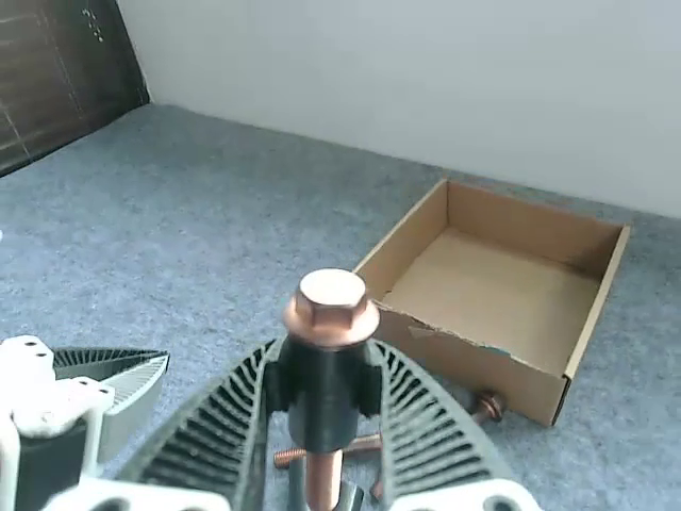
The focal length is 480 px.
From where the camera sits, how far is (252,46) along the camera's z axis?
588 mm

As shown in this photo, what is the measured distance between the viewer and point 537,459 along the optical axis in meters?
0.278

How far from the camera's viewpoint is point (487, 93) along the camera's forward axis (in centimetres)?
45.8

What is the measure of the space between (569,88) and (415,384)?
39.5 cm

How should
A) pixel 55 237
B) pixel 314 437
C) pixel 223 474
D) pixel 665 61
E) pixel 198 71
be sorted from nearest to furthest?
pixel 223 474 < pixel 314 437 < pixel 665 61 < pixel 55 237 < pixel 198 71

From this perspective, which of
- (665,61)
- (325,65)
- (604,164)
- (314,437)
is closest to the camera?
(314,437)

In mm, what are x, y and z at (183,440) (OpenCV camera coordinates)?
(-30, 33, 86)

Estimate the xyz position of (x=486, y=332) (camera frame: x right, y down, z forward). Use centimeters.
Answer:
(9.7, 5.6, 34.8)

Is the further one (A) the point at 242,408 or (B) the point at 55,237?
(B) the point at 55,237

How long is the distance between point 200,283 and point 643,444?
1.128 feet

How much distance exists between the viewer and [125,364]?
0.798 ft

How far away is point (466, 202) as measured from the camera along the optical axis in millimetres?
415

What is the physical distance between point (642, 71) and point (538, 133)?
0.316ft

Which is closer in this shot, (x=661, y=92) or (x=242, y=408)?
(x=242, y=408)

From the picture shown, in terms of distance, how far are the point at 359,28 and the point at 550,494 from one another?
0.443m

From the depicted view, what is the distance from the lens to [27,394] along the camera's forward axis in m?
0.177

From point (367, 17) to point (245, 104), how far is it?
0.782 ft

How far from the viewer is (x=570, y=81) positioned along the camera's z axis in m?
0.411

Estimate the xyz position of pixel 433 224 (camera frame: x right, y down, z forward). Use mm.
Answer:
(71, -28, 419)

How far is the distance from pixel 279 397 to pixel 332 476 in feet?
0.119

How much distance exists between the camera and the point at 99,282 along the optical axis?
0.434 meters

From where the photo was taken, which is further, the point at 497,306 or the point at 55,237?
the point at 55,237

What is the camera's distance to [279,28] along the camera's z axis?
0.551 metres
